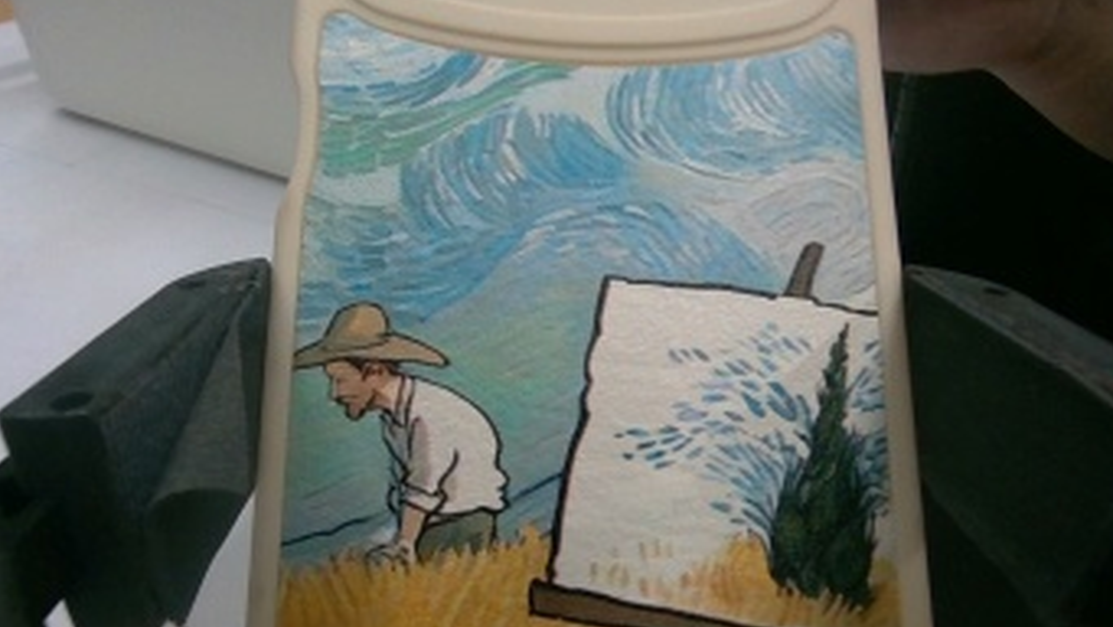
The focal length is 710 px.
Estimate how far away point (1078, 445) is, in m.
0.07
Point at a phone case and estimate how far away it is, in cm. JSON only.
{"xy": [589, 524], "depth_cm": 7.9}
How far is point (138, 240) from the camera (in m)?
0.26
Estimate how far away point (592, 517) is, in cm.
7.9
